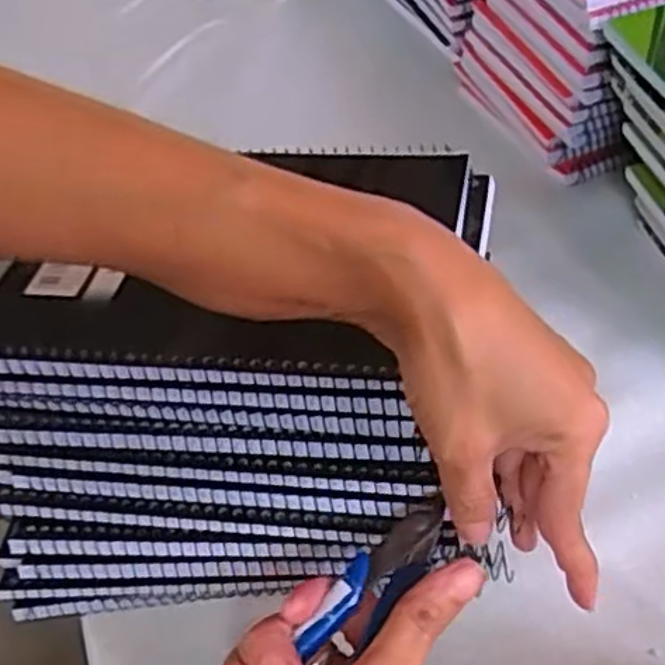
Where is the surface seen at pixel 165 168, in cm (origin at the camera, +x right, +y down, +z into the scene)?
(-4.7, -4.6, 26.7)

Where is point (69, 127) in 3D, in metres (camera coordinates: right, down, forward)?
(-0.072, -0.056, 0.262)

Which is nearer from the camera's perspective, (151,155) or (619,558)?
(151,155)

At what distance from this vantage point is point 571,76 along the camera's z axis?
554mm

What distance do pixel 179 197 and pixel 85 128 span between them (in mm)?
31

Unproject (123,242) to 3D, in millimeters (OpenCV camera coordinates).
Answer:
(-61, -25, 272)

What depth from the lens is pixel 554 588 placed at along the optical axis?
0.367 metres

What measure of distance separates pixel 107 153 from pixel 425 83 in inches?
20.35

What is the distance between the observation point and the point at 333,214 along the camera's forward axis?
0.868ft

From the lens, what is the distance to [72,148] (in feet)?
0.858

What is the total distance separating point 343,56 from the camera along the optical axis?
79.3 cm

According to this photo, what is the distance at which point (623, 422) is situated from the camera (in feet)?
1.403

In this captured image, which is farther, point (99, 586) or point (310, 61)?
point (310, 61)

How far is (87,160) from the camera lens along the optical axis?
262 millimetres

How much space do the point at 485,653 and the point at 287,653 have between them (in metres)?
0.106

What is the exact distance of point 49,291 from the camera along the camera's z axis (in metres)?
0.397

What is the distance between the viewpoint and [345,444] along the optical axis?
1.124 feet

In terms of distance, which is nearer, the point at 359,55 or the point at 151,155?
the point at 151,155

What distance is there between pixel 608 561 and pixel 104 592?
0.231 m

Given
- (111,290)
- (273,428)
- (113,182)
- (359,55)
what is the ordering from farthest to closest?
(359,55) → (111,290) → (273,428) → (113,182)

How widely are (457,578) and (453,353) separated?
0.084 meters

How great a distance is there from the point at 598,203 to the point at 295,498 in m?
0.318

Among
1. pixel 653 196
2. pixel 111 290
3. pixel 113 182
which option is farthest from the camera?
pixel 653 196
